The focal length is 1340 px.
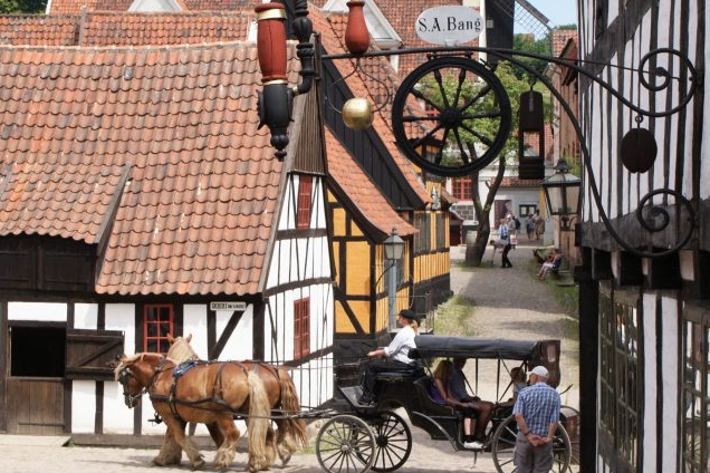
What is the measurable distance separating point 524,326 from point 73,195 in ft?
44.5

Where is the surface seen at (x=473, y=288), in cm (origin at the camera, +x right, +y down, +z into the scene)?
(372, 162, 4181)

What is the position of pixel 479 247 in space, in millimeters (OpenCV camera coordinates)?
(4597, 392, 49343)

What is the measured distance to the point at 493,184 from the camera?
150 feet

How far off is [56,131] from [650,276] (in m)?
16.8

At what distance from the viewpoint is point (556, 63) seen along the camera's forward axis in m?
6.62

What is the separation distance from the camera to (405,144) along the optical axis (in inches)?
289

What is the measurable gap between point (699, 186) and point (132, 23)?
30043mm

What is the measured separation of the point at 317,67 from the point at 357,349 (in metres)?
17.1

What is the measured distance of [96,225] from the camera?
65.6 ft

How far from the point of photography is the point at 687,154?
235 inches

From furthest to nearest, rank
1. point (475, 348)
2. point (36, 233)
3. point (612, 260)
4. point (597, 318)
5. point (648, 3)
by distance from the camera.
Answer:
point (36, 233), point (475, 348), point (597, 318), point (612, 260), point (648, 3)

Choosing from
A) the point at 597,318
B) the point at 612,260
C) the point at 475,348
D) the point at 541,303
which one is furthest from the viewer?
the point at 541,303

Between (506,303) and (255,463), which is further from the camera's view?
(506,303)

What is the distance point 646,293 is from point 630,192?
0.65 m

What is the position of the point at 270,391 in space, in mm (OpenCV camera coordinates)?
(-1105, 2028, 17613)

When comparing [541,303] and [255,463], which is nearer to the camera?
[255,463]

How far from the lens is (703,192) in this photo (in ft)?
18.4

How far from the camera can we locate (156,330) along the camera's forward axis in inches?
786

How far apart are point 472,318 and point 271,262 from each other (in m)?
14.3

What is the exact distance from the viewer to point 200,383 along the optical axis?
1778 centimetres

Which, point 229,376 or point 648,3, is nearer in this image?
point 648,3

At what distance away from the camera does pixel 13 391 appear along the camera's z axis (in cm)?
2034
